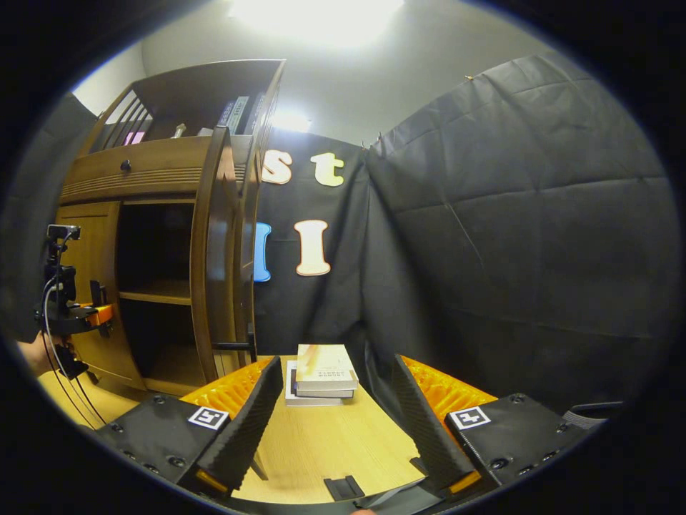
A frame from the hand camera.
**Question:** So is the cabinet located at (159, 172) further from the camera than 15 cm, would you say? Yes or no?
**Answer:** Yes

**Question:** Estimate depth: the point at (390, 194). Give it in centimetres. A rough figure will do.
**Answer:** 107 cm

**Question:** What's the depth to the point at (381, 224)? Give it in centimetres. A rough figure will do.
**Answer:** 113 cm

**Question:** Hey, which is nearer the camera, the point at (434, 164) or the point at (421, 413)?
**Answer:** The point at (421, 413)

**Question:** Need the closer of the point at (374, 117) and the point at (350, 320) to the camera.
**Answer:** The point at (350, 320)

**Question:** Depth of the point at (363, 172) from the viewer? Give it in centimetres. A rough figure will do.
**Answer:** 136 cm

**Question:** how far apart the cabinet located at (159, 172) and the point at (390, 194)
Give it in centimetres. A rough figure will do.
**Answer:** 97 cm

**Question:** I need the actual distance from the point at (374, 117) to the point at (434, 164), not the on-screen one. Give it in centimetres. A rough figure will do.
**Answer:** 103 cm

